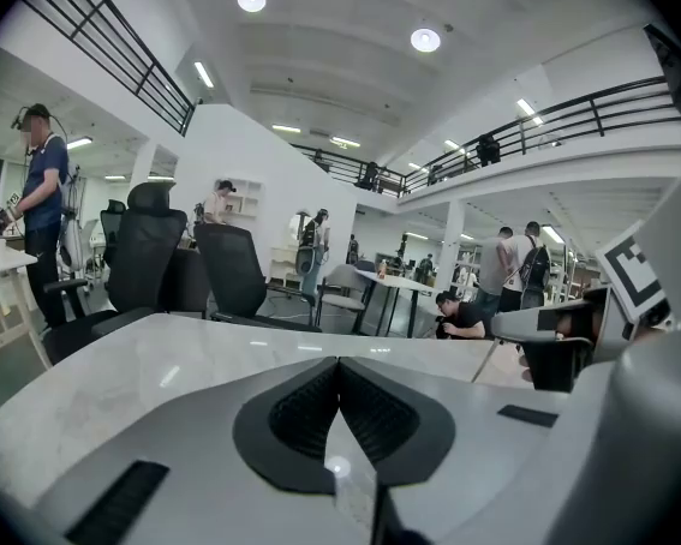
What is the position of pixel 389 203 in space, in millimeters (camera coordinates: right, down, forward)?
(1460, -2045, 5074)

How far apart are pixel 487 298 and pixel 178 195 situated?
18.029ft

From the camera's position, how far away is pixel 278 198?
3.125 metres

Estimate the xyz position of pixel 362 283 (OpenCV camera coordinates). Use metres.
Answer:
(0.237, 0.126, 1.974)

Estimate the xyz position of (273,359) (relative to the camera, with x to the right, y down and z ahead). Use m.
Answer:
(-0.135, 0.176, 0.332)

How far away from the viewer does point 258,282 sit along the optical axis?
96.8 centimetres

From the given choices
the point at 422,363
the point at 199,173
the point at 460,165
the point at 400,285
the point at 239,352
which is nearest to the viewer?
the point at 239,352

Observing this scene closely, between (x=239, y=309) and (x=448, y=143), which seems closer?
(x=239, y=309)

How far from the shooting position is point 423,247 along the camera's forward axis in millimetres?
5942

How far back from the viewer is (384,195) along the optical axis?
200.82 inches

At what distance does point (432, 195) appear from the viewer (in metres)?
3.588

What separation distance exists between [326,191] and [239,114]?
8.076ft

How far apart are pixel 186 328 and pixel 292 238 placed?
3.133 meters

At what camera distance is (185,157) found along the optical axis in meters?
2.571

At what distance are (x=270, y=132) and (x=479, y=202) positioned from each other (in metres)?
4.395

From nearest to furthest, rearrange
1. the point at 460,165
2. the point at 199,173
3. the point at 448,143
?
the point at 199,173 → the point at 460,165 → the point at 448,143

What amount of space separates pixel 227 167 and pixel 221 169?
12.5cm

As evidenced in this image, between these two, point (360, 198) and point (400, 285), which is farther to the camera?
point (360, 198)

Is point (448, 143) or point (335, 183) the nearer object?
point (335, 183)

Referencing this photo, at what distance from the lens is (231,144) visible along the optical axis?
2728 millimetres

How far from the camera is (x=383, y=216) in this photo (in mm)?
5765

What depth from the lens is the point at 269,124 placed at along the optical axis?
5.941 m

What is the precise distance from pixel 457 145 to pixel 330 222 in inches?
211.93
